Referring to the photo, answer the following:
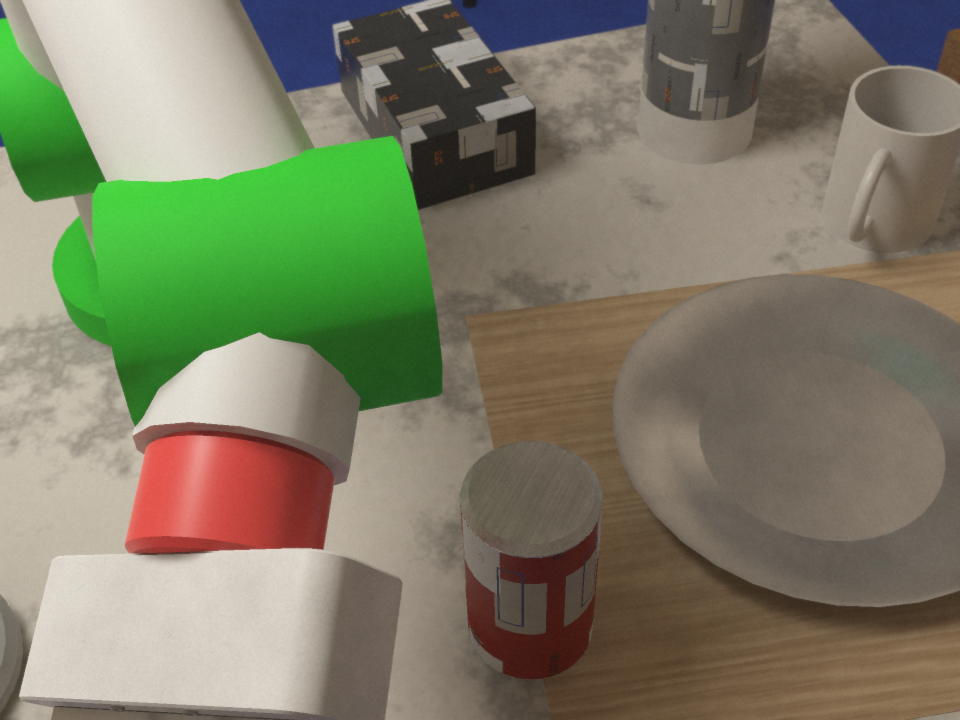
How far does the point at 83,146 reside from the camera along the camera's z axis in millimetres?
684

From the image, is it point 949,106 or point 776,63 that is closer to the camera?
point 949,106

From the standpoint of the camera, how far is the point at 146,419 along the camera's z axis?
0.44 m

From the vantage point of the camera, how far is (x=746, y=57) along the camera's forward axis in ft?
2.78

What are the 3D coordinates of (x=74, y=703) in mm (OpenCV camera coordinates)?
(-143, 121, 425)

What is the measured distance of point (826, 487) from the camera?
69.8 cm

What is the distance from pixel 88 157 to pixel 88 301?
0.12 m

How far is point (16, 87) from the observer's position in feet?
2.19

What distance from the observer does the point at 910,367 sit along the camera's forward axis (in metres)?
0.75

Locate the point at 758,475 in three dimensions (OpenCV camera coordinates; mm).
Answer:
(162, 67, 705)

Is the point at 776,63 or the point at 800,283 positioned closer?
the point at 800,283

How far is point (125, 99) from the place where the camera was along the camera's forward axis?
0.46 meters

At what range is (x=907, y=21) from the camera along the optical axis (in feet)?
7.44

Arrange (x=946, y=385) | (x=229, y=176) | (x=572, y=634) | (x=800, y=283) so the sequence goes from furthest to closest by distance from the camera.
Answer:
1. (x=800, y=283)
2. (x=946, y=385)
3. (x=572, y=634)
4. (x=229, y=176)

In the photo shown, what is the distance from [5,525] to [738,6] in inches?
22.42

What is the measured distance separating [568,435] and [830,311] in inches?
7.64

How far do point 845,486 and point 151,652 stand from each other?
43.3 cm

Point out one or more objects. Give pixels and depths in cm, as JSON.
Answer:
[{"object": "plate", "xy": [802, 436], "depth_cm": 72.4}, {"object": "mug", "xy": [893, 158], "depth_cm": 78.0}]
